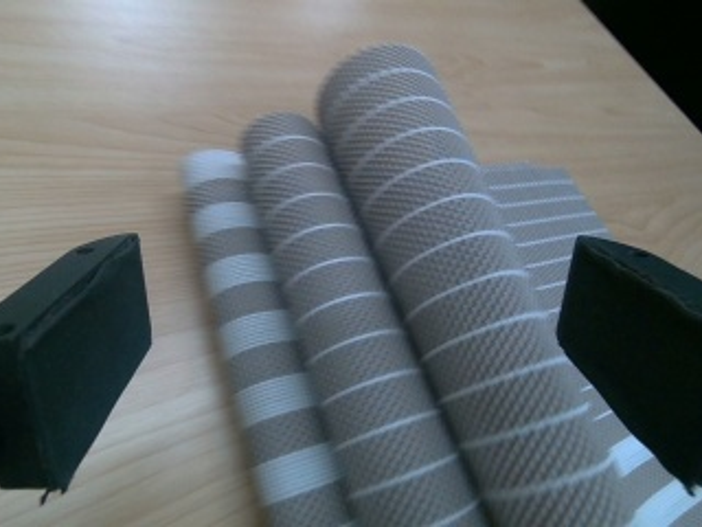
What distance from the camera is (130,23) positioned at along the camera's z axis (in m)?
0.243

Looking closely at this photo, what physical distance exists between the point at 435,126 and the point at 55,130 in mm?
157

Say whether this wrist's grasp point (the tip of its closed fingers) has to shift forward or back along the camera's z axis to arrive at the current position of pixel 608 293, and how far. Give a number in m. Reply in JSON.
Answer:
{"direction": "back", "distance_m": 0.025}

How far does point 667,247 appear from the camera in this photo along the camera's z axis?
32.5 centimetres

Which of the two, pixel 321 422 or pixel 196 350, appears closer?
pixel 321 422

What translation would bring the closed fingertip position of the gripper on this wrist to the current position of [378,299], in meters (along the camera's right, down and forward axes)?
(0.005, 0.009, 0.036)

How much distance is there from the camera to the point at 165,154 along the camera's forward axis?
20.8cm

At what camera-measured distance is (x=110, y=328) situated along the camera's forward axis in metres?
0.080

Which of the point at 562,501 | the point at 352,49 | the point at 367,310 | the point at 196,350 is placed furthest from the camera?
the point at 352,49

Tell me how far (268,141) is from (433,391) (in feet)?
0.339

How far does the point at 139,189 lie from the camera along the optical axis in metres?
0.194

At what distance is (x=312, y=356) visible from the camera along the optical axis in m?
0.149

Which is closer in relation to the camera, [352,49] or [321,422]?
[321,422]

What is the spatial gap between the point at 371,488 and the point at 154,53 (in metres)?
0.227

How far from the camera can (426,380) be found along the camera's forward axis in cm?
14.2

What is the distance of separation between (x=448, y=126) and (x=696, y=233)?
0.939 feet

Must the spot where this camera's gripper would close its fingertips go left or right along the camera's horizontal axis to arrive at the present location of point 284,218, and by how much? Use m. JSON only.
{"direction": "left", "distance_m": 0.027}

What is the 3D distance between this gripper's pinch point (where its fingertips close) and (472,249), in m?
0.042

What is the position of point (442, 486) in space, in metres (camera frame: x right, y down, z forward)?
(0.023, 0.058, 0.125)

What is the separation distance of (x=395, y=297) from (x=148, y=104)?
0.155 m

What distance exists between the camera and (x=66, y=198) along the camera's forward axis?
7.07 inches

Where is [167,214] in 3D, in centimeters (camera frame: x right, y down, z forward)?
(-7.6, -2.0, 19.3)

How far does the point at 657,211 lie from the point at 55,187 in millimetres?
368

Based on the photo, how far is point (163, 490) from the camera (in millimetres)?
143

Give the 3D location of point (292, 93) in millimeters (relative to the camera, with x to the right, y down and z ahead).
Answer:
(-32, -94, 262)

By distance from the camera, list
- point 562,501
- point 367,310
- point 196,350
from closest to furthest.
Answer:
point 562,501, point 367,310, point 196,350

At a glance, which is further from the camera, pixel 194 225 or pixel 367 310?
pixel 194 225
